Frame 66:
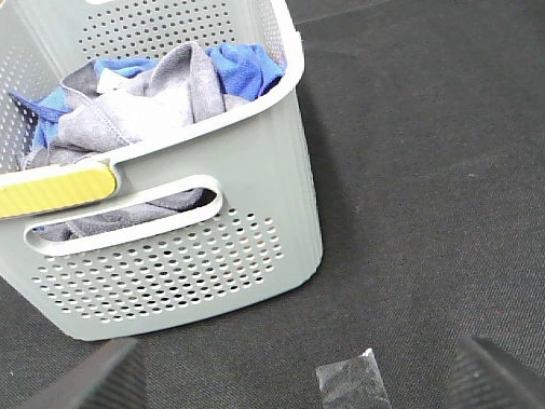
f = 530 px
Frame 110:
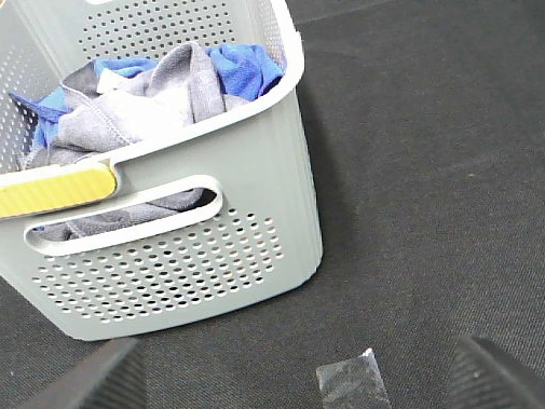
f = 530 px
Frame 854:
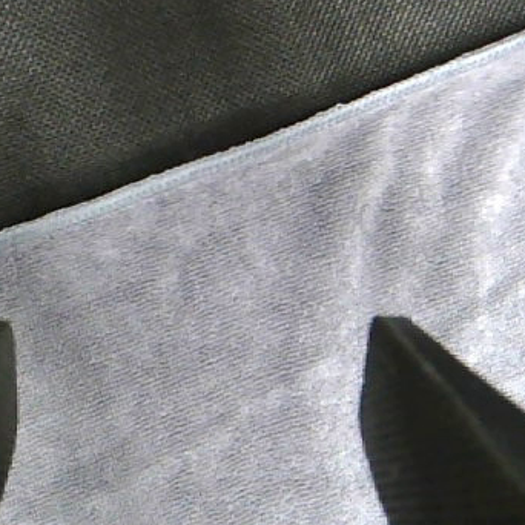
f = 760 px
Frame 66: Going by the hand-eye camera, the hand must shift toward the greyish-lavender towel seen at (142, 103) up.
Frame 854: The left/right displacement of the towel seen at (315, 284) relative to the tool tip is 39 millimetres right.
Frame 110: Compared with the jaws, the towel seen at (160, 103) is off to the left.
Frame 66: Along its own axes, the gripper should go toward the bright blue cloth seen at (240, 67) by 47 millimetres left and 42 millimetres up.
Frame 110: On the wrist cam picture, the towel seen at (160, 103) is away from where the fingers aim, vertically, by 17 millimetres up.
